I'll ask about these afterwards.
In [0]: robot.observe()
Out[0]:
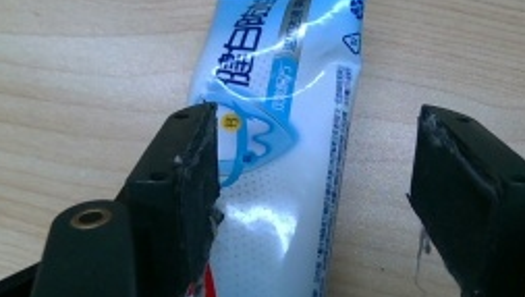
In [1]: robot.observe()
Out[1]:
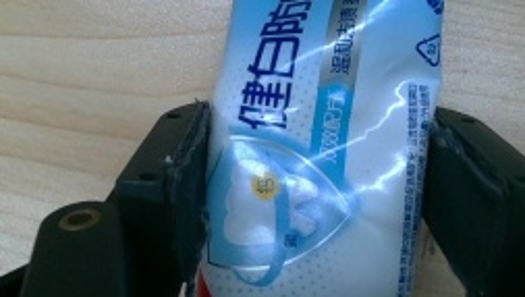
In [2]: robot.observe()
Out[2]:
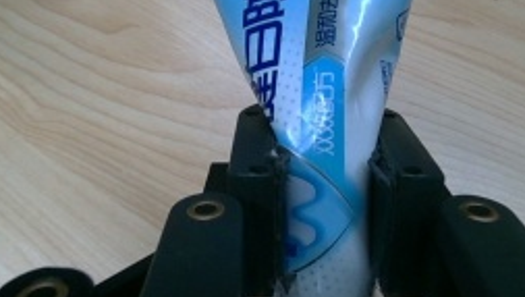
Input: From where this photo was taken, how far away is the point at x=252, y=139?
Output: 3.5 inches.
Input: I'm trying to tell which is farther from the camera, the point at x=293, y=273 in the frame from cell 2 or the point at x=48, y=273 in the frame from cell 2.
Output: The point at x=293, y=273 in the frame from cell 2.
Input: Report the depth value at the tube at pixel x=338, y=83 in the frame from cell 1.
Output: 3.4 inches.
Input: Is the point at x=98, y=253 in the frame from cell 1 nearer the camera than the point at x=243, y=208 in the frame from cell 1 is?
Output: Yes.
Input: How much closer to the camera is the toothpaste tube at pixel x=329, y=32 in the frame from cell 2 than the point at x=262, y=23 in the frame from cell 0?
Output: 2.1 inches.
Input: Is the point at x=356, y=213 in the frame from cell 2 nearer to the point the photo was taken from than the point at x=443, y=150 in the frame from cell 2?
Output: Yes.
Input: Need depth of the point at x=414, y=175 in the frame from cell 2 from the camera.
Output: 2.9 inches.
